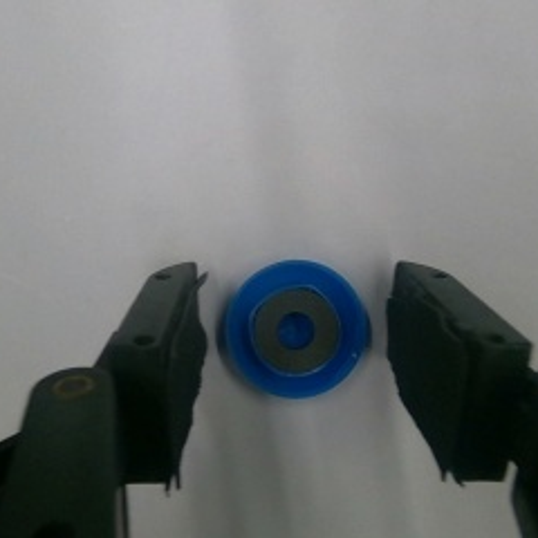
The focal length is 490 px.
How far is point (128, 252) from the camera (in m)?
0.111
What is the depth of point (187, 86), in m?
0.109
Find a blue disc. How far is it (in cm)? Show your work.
Pixel: (297, 319)
Edges: (248, 280), (344, 377)
Size in the image = √((344 − 248)² + (377 − 280)²) = 136 px
True size ≈ 2.9 cm
Distance = focal length × true size ÷ size in the image = 490 × 2.9 ÷ 136 = 10.4 cm
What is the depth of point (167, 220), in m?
0.110
